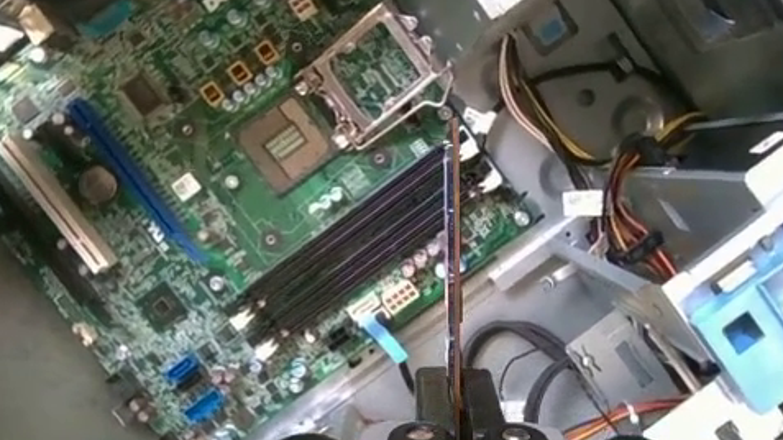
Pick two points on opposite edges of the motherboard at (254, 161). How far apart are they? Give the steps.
Physical size: about 24.6 cm
Edge pixels: (56, 304), (420, 43)
Size in pixels = sqrt((420 - 56)^2 + (304 - 43)^2) = 448 px
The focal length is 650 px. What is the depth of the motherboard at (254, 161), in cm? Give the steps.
Distance from the camera = focal length * physical size / size in pixels = 650 * 24.6 / 448 = 35.7 cm
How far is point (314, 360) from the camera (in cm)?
36.5
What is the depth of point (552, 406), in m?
0.379
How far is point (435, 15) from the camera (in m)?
0.282
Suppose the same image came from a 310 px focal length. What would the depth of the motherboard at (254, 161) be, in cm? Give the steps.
Distance from the camera = focal length * physical size / size in pixels = 310 * 24.6 / 448 = 17.0 cm
